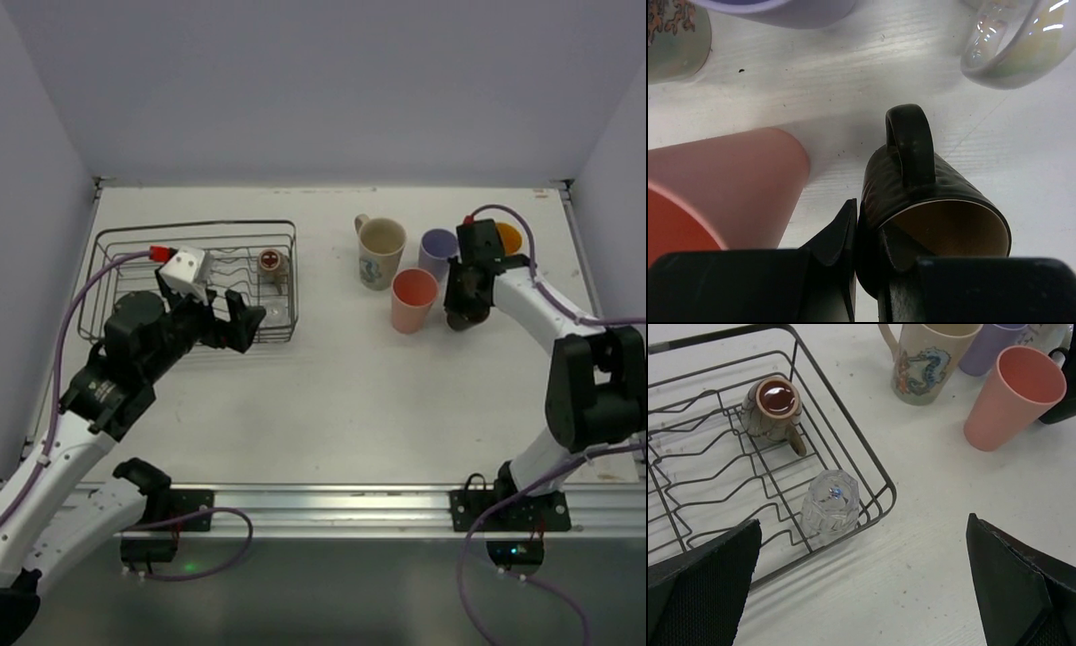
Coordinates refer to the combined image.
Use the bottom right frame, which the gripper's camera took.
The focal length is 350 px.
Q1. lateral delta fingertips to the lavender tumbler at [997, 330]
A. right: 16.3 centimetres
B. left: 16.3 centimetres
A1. A.

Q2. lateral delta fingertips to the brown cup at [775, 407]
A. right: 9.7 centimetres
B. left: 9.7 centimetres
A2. B.

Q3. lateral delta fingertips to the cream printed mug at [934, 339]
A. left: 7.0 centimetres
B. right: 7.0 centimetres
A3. B.

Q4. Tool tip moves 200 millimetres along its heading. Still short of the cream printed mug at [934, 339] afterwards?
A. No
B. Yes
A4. B.

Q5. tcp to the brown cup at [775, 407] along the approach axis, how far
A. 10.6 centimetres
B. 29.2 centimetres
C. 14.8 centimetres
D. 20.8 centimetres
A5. D.

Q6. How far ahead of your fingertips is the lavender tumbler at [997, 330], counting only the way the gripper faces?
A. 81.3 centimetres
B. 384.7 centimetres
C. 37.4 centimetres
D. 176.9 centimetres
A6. C.

